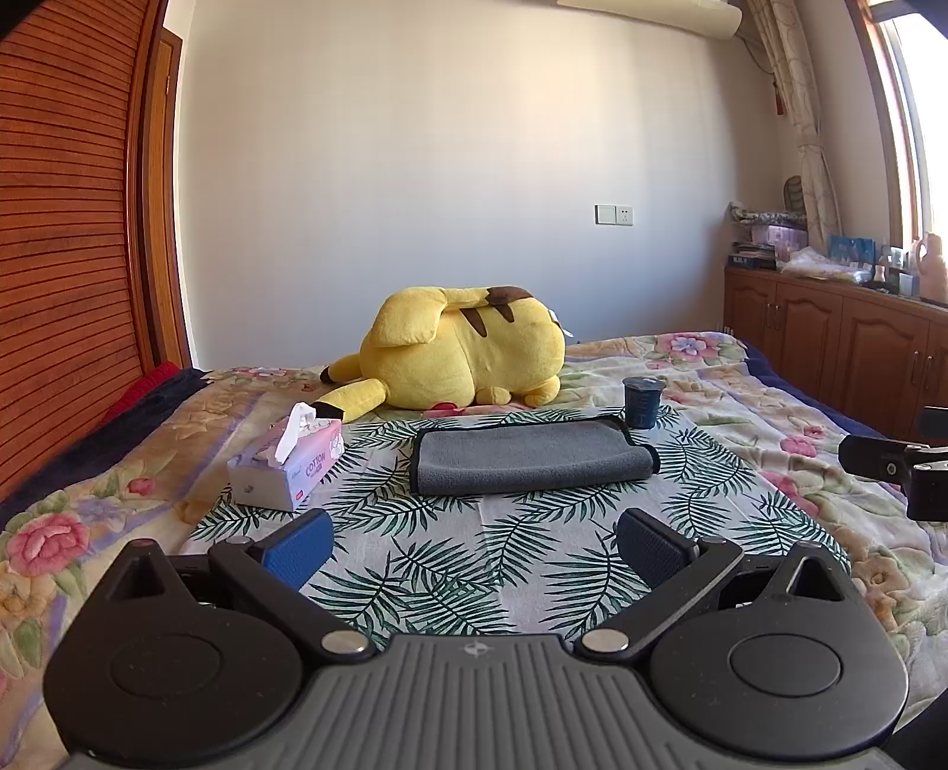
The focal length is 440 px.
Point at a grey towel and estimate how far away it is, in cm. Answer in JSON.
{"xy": [531, 455], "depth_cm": 53.7}
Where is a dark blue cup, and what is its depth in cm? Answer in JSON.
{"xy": [641, 401], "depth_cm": 60.8}
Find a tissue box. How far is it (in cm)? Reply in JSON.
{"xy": [291, 465], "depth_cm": 43.4}
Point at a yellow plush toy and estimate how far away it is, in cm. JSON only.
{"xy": [468, 355], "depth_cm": 77.1}
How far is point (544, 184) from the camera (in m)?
1.58
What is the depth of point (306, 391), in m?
0.87
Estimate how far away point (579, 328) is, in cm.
179.2
